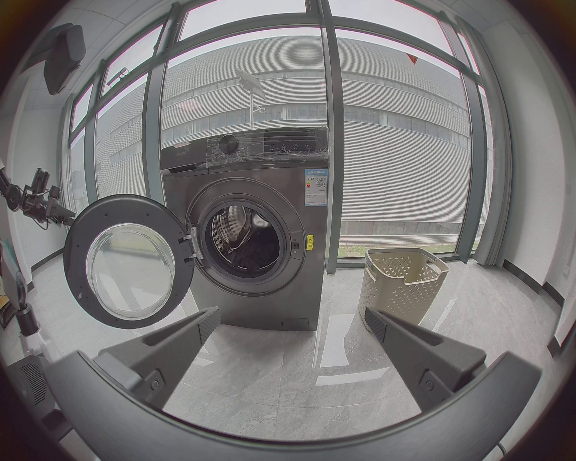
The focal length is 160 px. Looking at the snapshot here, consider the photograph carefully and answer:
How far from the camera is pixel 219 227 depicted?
1.883ft

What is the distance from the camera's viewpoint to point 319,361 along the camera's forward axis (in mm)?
517

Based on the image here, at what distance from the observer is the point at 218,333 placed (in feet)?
2.10

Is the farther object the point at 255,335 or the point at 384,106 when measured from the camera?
the point at 384,106

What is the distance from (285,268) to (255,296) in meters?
0.19

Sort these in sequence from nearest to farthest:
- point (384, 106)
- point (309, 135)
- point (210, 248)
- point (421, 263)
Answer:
point (309, 135) < point (210, 248) < point (421, 263) < point (384, 106)

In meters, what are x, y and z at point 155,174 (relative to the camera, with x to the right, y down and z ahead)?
(-1.132, -0.472, 1.033)

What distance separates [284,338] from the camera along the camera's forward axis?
2.082 feet

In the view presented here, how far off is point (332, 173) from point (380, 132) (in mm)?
486

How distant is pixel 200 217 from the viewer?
508 millimetres

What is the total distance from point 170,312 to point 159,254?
9.47 inches

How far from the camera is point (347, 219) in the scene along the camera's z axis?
1.10 metres

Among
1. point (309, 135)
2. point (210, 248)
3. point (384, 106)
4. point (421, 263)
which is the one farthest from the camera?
point (384, 106)

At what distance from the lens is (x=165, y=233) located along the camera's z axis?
42.7 cm

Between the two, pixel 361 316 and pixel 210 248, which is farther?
pixel 361 316

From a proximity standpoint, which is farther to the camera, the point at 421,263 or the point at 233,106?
the point at 233,106

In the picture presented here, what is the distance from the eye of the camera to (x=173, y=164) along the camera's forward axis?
43.2cm

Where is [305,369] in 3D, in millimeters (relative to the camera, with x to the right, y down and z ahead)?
(66, 550, 487)

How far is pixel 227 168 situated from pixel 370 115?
102.0 cm

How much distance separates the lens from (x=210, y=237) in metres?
0.56

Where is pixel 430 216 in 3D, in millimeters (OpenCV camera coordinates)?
(1212, -119, 1043)

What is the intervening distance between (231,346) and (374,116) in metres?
1.57

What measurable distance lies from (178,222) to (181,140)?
3.335ft
